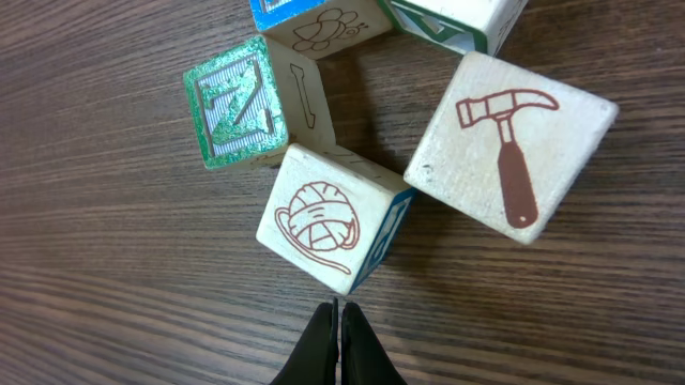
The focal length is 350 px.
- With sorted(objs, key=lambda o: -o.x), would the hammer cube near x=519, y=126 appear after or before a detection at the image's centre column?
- before
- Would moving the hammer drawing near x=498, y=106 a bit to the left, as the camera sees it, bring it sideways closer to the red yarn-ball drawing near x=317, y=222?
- yes
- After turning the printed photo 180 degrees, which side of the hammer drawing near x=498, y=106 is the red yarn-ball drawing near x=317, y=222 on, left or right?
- right
